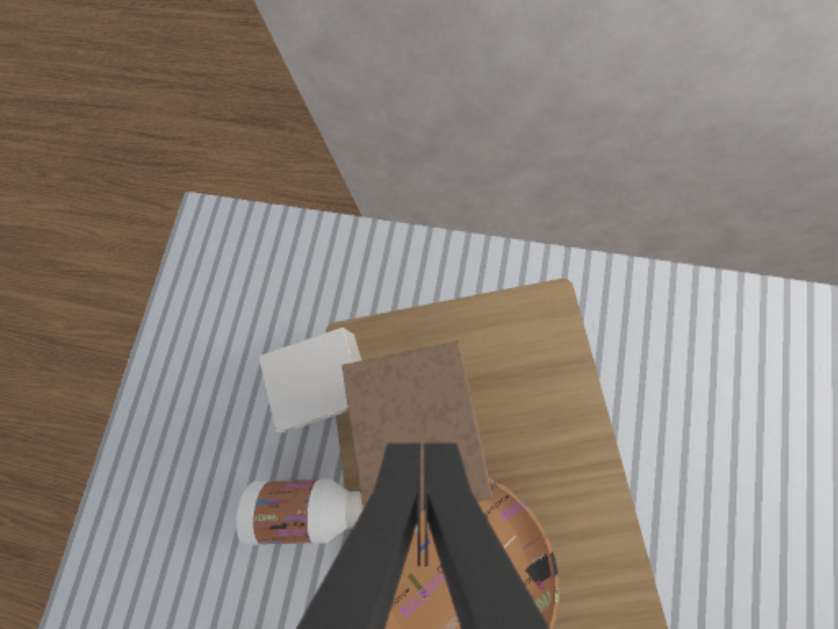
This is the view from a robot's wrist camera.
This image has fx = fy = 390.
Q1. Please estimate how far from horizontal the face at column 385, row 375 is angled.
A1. 0 degrees

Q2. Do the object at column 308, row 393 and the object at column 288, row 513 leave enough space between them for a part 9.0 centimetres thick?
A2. no

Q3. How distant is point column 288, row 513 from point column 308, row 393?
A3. 10.2 centimetres

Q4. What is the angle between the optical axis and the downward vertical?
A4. 13 degrees

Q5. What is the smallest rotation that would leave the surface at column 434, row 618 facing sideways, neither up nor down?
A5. 90 degrees

